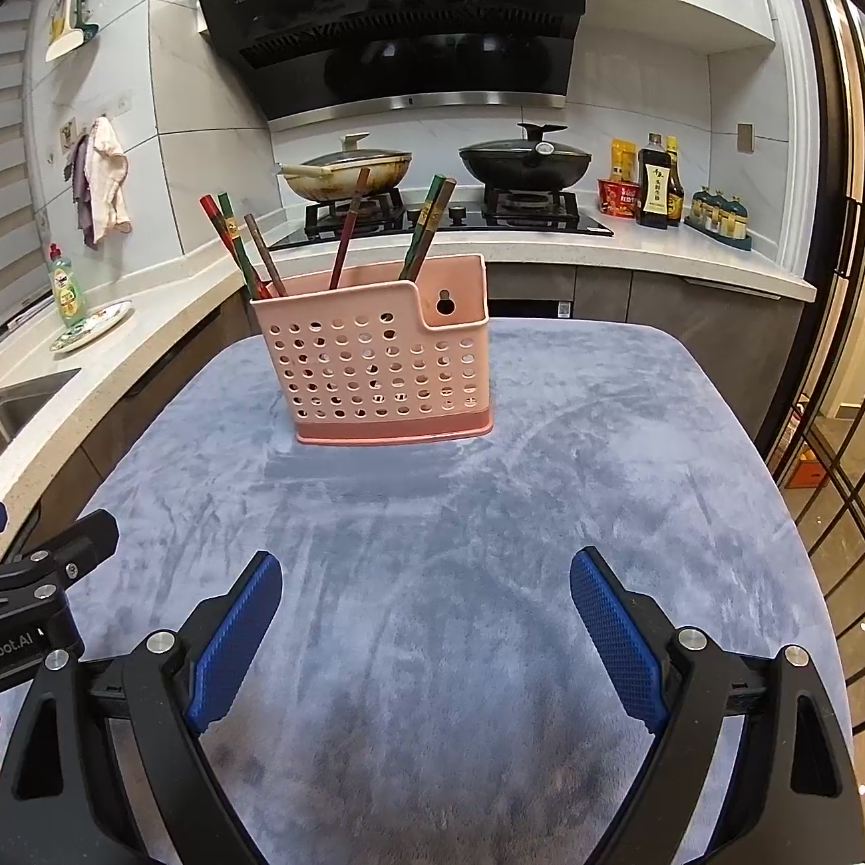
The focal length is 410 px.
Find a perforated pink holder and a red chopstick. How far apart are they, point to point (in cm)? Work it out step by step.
Perforated pink holder: pixel (382, 358), depth ≈ 31.3 cm
Red chopstick: pixel (345, 232), depth ≈ 28.7 cm
Offset in the image plane ≈ 10.4 cm
Depth offset = 31.3 − 28.7 = 2.6 cm
Total distance = √(offset in the image plane² + depth offset²) = √(10.4² + 2.6²) = 10.7 cm
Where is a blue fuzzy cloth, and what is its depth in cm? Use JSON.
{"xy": [426, 707], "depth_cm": 19.2}
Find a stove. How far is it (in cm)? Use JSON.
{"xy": [504, 208], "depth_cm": 87.3}
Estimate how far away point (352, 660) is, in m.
0.217
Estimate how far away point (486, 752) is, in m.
0.169
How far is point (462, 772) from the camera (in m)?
0.161
